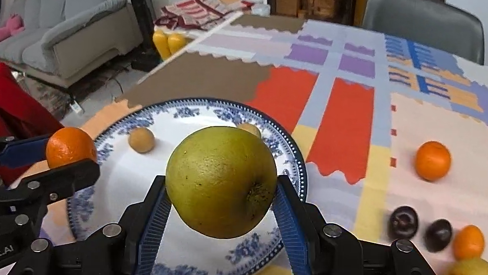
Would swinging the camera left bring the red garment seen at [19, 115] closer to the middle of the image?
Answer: Yes.
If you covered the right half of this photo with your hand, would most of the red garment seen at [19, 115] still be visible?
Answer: Yes.
